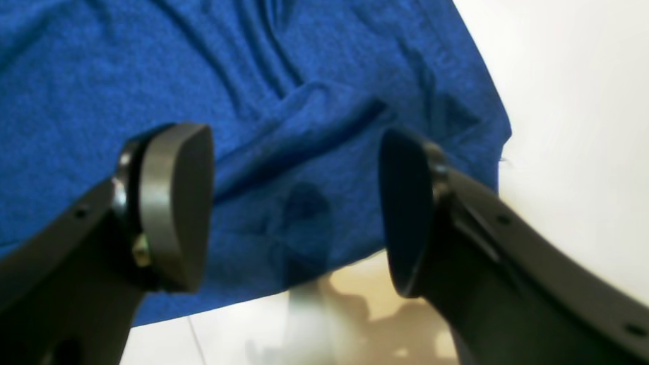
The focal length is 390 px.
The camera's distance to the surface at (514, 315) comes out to 0.07 meters.
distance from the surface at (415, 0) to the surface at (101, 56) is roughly 0.17 meters
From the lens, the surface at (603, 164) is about 0.18 meters away.
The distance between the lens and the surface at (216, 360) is 0.21 meters.
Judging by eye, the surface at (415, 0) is 0.19 meters from the camera.
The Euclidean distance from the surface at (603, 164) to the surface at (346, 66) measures 0.12 meters.
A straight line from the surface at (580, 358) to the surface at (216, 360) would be 0.20 meters long.
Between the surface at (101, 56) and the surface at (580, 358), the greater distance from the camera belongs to the surface at (101, 56).
